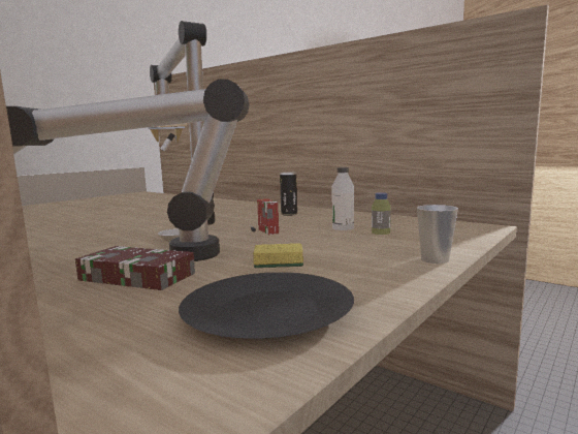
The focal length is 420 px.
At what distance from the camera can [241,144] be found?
1815 millimetres

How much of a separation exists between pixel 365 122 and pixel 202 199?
788 mm

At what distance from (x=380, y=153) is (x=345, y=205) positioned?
0.417 meters

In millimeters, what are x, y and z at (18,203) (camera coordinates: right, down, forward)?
(-111, -6, 177)

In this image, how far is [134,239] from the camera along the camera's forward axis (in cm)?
105.4

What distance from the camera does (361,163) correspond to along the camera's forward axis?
1453 millimetres

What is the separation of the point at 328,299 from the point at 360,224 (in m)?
0.583

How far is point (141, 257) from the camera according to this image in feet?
2.375

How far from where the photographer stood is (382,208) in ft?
3.287

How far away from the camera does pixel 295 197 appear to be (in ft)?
4.296

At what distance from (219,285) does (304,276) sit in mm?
135

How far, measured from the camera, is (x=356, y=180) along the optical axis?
4.845 ft

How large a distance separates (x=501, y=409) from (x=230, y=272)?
1.042 m

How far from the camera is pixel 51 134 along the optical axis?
2.798 ft

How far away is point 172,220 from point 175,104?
22.1 cm

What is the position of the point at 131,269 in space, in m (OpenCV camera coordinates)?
(-0.255, 0.085, 0.691)

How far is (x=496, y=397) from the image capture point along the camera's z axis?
127.2 cm

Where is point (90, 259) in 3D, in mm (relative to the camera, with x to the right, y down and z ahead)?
(-336, 73, 723)
